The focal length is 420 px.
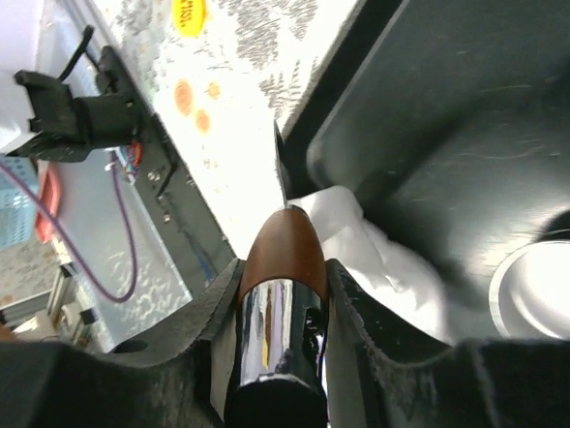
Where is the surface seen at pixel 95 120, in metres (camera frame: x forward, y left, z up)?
(0.473, 0.215, 0.106)

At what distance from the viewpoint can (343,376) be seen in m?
0.076

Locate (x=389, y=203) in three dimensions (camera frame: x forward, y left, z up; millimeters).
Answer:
(298, -74, 7)

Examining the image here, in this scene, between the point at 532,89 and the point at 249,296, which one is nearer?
the point at 249,296

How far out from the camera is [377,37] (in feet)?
0.903

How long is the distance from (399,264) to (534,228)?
0.082 m

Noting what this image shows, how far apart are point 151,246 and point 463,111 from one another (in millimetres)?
450

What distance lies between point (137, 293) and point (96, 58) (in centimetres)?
34.5

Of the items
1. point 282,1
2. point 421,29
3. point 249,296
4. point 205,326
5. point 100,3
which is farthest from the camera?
point 100,3

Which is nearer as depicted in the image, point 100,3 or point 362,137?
point 362,137

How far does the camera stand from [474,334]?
0.273m

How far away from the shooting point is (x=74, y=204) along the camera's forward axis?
76.5 cm

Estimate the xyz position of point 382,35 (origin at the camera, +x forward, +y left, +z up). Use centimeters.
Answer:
(27.3, -6.4, 11.7)

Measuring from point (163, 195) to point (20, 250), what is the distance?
1939 mm

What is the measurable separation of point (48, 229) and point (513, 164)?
0.911m

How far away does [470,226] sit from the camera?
260 millimetres

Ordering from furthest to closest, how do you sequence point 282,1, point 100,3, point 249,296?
point 100,3 → point 282,1 → point 249,296

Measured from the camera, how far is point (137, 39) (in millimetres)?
489

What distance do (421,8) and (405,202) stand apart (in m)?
0.123

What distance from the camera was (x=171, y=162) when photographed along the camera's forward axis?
486 millimetres

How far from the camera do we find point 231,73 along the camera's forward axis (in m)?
0.387

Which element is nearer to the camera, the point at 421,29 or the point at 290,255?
the point at 290,255

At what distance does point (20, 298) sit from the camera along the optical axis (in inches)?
77.31
